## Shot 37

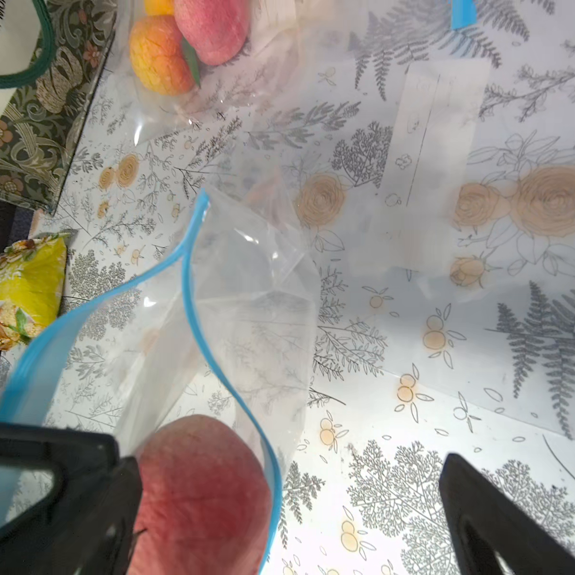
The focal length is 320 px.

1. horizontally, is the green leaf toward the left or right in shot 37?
left
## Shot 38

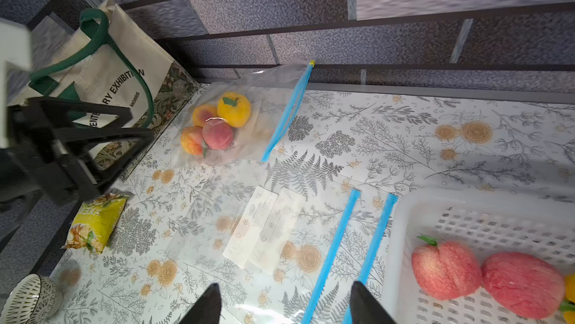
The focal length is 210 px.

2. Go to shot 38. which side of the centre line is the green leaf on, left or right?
right
